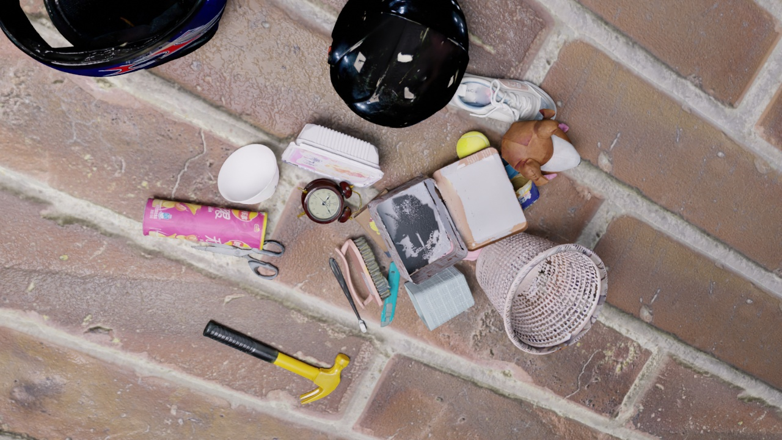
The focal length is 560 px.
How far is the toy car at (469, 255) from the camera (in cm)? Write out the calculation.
Edges: (443, 255), (482, 249)
Physical span parallel to the image plane ≈ 8.1 cm
Span in pixels = √((482 - 443)² + (255 - 249)²) = 39 px
Distance from the camera = focal length · physical span / span in pixels = 560 · 8.1 / 39 = 116.3 cm
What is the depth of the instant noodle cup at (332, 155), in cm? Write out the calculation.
Edges: (290, 142), (383, 175)
Physical span parallel to the image plane ≈ 17.9 cm
Span in pixels = √((383 - 290)² + (175 - 142)²) = 99 px
Distance from the camera = focal length · physical span / span in pixels = 560 · 17.9 / 99 = 101.3 cm
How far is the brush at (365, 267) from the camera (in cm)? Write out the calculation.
Edges: (348, 239), (380, 306)
Physical span parallel to the image plane ≈ 14.9 cm
Span in pixels = √((380 - 348)² + (306 - 239)²) = 74 px
Distance from the camera = focal length · physical span / span in pixels = 560 · 14.9 / 74 = 112.8 cm
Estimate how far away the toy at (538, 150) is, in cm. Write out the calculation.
Edges: (554, 110), (510, 165)
Physical span parallel to the image plane ≈ 13.4 cm
Span in pixels = √((554 - 510)² + (165 - 110)²) = 70 px
Distance from the camera = focal length · physical span / span in pixels = 560 · 13.4 / 70 = 107.2 cm
